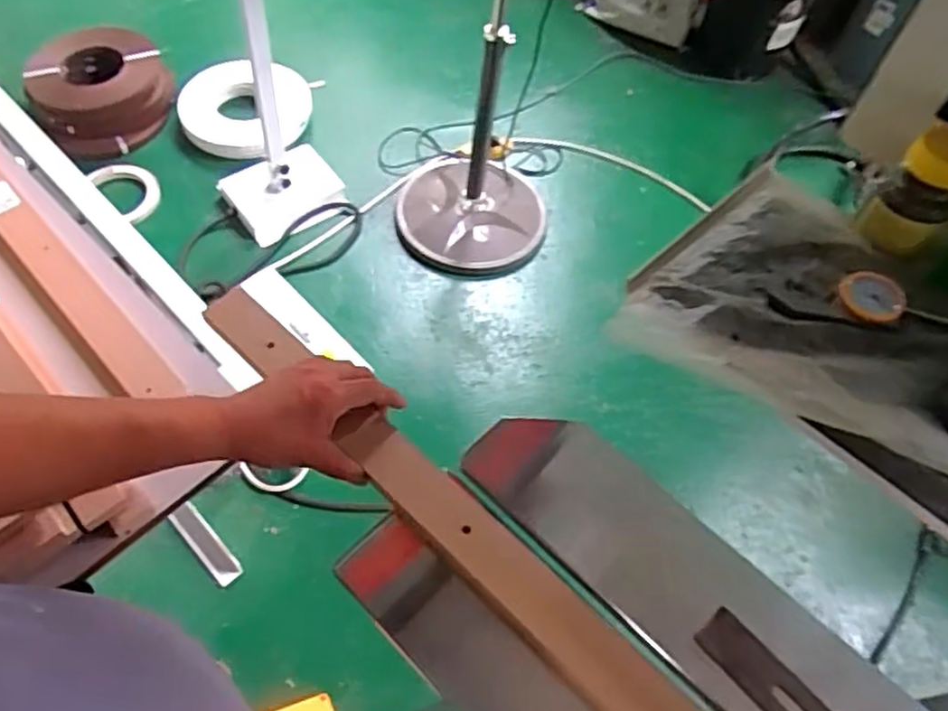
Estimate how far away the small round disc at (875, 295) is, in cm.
52.5
